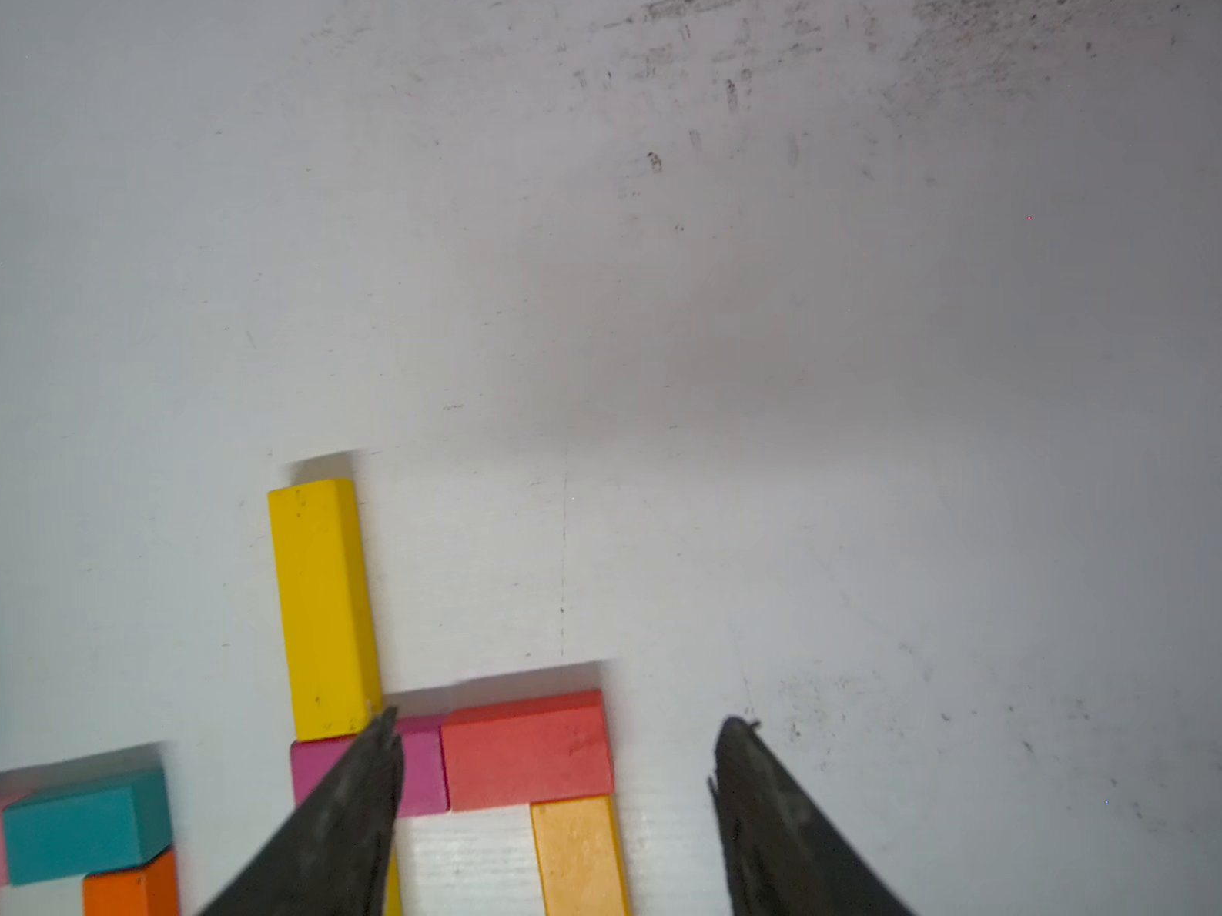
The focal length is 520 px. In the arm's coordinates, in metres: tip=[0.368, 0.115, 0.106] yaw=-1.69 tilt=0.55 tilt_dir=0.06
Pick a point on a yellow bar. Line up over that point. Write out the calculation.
Yellow bar: pixel (314, 509)
Spot straight below the gripper: (584, 615)
Gap right in the image ≈ -0.105 m
Gap up in the image ≈ 0.039 m
Image right, in the arm's axes = (cos(yaw), sin(yaw)) = (cos(-1.69), sin(-1.69)) = (-0.119, -0.993)
Image up, in the arm's axes = (-sin(yaw), cos(yaw)) = (0.993, -0.119)
Move = gap right × image right + gap up × image up = -0.105 × (-0.119, -0.993) + 0.039 × (0.993, -0.119) = (0.051, 0.100) m
Target = tip + move = (0.368, 0.115) + (0.051, 0.100) = (0.419, 0.215) m
Distance to move = √(0.051² + 0.100²) = 0.112 m
Already lined up (within 0.02 m)? 0.112 ≥ 0.02, so no
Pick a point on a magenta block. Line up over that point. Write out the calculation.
Magenta block: pixel (314, 757)
Spot straight below the gripper: (584, 615)
Gap right in the image ≈ -0.102 m
Gap up in the image ≈ -0.048 m
Image right, in the arm's axes = (cos(yaw), sin(yaw)) = (cos(-1.69), sin(-1.69)) = (-0.119, -0.993)
Image up, in the arm's axes = (-sin(yaw), cos(yaw)) = (0.993, -0.119)
Move = gap right × image right + gap up × image up = -0.102 × (-0.119, -0.993) + (-0.048) × (0.993, -0.119) = (-0.036, 0.107) m
Target = tip + move = (0.368, 0.115) + (-0.036, 0.107) = (0.332, 0.222) m
Distance to move = √((-0.036)² + 0.107²) = 0.113 m
Already lined up (within 0.02 m)? 0.113 ≥ 0.02, so no
